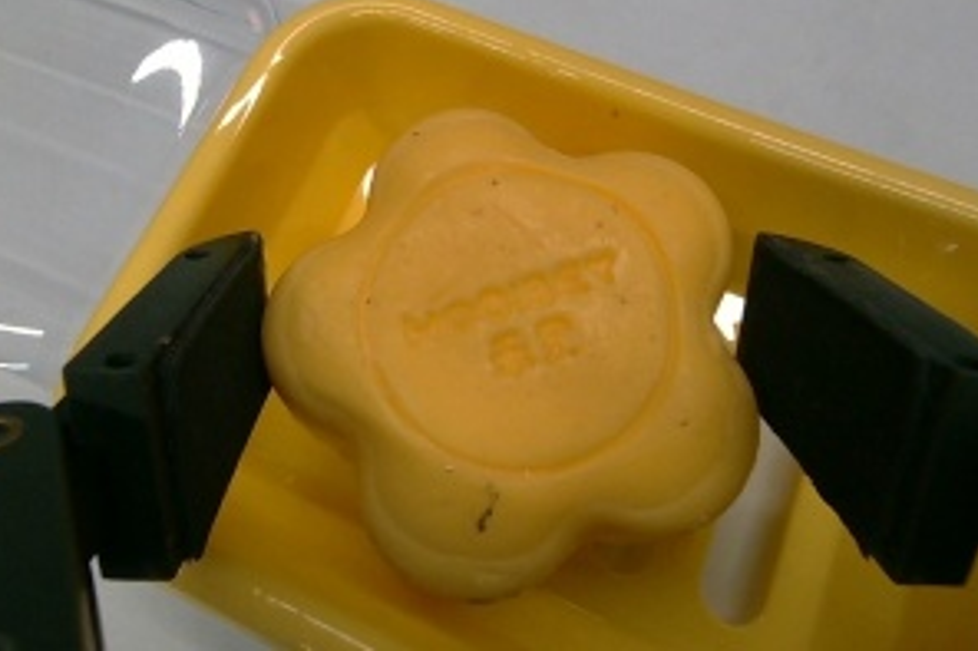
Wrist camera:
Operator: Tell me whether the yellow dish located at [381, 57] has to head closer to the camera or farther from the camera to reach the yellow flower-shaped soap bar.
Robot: closer
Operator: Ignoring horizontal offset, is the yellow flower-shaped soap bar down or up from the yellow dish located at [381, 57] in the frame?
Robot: down
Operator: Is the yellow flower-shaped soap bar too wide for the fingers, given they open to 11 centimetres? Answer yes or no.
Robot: no
